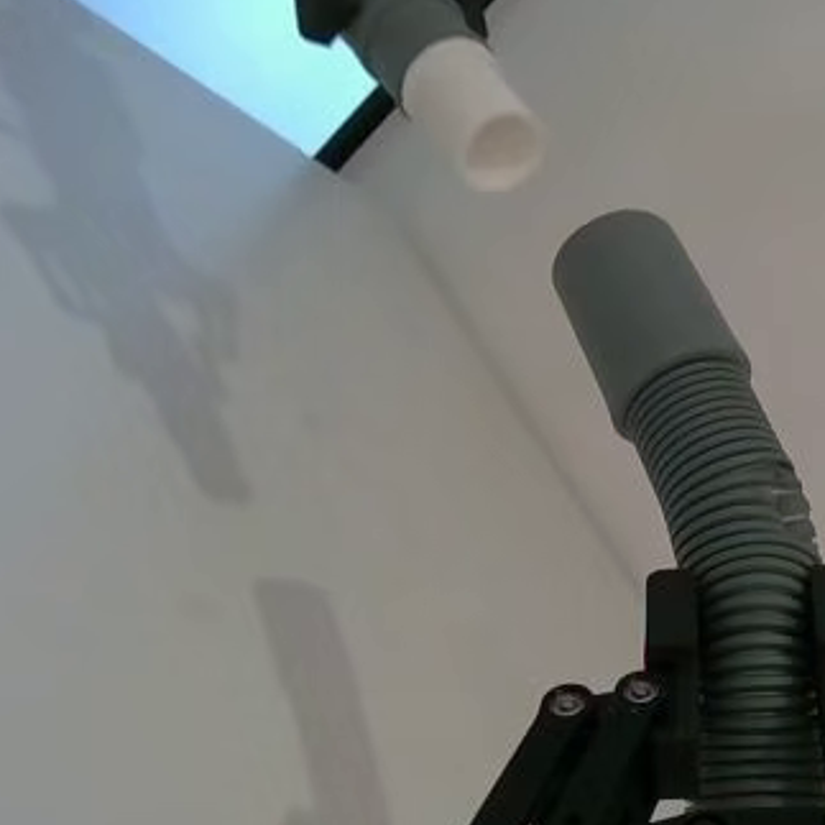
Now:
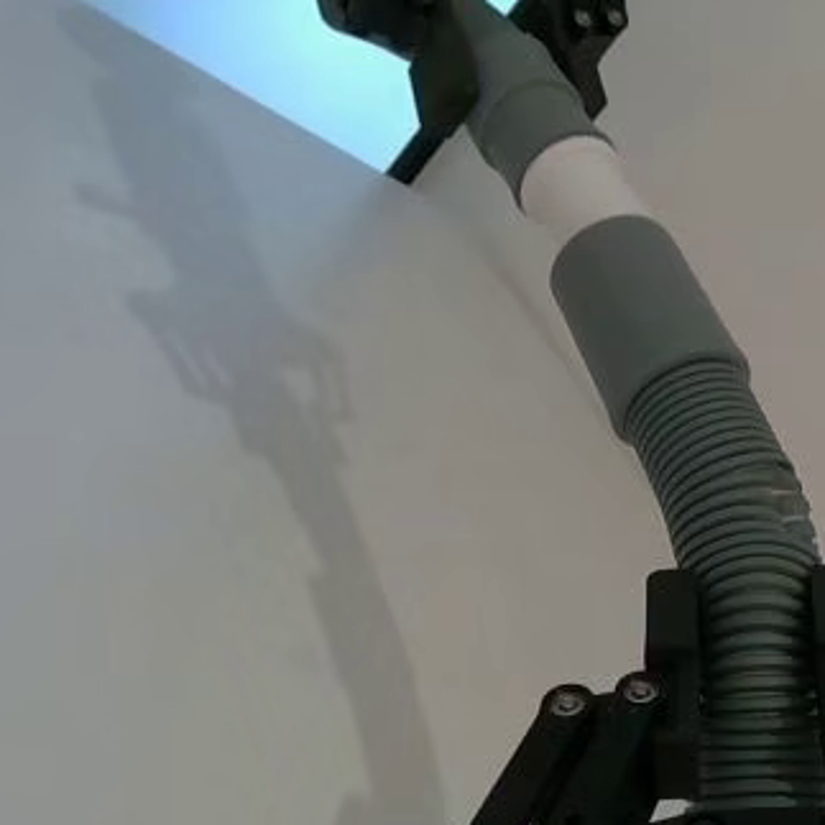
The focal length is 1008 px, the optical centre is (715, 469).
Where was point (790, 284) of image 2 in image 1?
[714, 292]
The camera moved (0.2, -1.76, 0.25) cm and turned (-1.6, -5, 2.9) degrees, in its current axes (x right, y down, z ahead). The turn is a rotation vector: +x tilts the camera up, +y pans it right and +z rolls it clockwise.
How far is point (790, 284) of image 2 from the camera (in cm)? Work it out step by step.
In image 1: (714, 292)
Lens distortion: small
Without the rotation = (714, 292) rotated by (1.6, 5, -2.9) degrees = (793, 260)
Parallax in y = 260 - 284 = -24 px
Pixels from centre = 260 - 469 = -209 px
Depth = (focal length * move down - pixels from centre * move ahead) / parallax = (1008 * (-1.76) - (-209) * 0.25) / (-24) = (-1774.08 - (-52.25)) / (-24) = -1721.83 / (-24) = 71.7 cm
